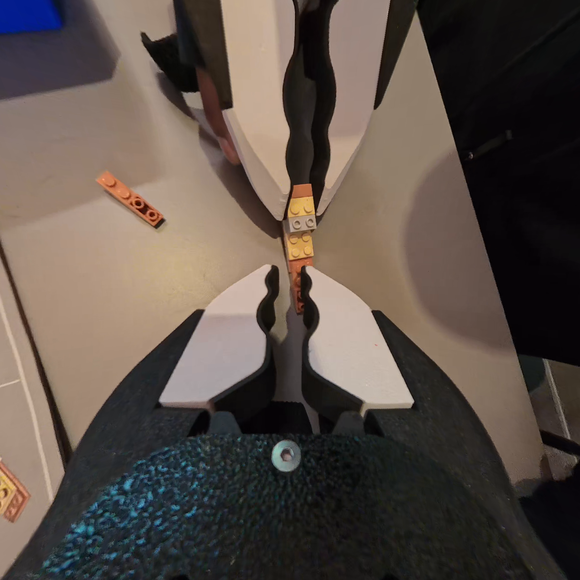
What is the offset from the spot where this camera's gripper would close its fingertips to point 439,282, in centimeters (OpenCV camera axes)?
(12.3, 0.6, 5.6)

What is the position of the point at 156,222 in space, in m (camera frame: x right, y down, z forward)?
(-0.073, -0.037, 0.133)

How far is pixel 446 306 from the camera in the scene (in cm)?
19.8

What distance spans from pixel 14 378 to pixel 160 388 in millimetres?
102

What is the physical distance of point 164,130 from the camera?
144mm

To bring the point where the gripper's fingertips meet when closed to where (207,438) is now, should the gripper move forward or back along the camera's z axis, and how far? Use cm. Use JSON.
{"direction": "back", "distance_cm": 9.1}

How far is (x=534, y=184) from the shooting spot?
0.186 meters

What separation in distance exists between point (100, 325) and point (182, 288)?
4.3 cm

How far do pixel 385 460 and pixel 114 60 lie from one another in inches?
8.75

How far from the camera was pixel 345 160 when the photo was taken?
12.3 centimetres

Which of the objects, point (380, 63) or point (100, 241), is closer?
point (380, 63)

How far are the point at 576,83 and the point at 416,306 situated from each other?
17.1 cm

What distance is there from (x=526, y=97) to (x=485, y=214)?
0.273ft

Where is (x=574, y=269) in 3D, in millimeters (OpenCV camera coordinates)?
(208, -15, 178)

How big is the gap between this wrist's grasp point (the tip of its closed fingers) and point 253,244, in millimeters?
31

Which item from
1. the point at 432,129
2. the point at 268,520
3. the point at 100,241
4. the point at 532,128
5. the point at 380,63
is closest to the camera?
the point at 268,520

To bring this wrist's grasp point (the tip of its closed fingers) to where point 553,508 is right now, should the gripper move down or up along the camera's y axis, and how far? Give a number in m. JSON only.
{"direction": "down", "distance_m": 0.178}

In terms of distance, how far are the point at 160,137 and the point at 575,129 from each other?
0.872 ft

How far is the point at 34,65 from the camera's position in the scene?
127 millimetres

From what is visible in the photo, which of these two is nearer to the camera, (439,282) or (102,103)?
(102,103)

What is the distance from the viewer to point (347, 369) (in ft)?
0.233

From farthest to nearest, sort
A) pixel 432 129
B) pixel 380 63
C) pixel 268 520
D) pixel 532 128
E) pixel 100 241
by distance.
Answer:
pixel 432 129, pixel 532 128, pixel 100 241, pixel 380 63, pixel 268 520

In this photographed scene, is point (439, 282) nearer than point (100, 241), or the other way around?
point (100, 241)

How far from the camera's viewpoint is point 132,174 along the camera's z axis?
0.137 meters

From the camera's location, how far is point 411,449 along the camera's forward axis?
0.177 ft

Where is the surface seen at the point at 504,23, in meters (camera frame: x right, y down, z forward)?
(0.158, -0.196, 0.179)

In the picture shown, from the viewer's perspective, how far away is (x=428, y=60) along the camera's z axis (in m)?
0.216
